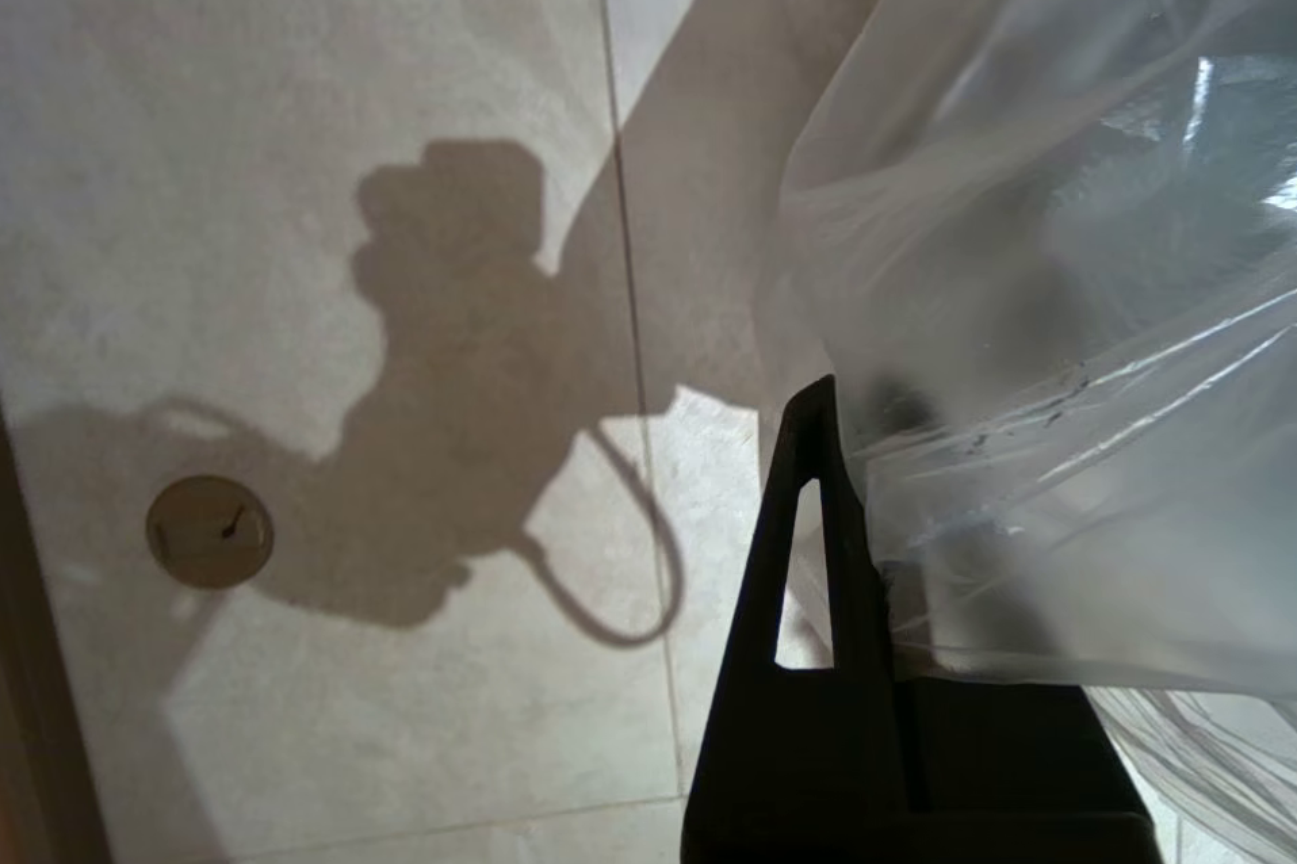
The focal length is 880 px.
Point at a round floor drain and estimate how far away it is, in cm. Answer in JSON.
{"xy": [209, 532], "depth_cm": 44.5}
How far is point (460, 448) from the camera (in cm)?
45.7
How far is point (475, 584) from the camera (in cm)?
46.9
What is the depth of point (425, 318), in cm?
44.5
